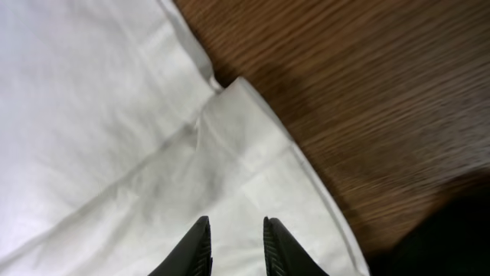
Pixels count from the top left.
The TCP must translate sideways to align with the cloth at [140, 152], by 0.064 m left.
The z-distance from the camera to the cloth at [140, 152] is 0.154 m.
